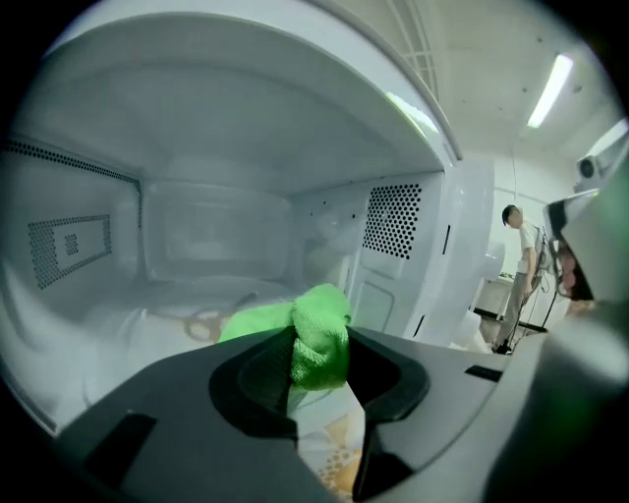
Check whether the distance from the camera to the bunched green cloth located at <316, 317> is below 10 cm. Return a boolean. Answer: true
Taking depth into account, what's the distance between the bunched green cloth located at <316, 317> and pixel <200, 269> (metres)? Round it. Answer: 0.27 m
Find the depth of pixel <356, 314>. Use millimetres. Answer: 143 mm
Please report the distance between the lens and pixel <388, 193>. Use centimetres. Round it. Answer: 12 cm
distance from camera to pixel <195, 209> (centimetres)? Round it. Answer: 21 cm
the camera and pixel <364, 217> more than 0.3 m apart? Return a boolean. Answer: false
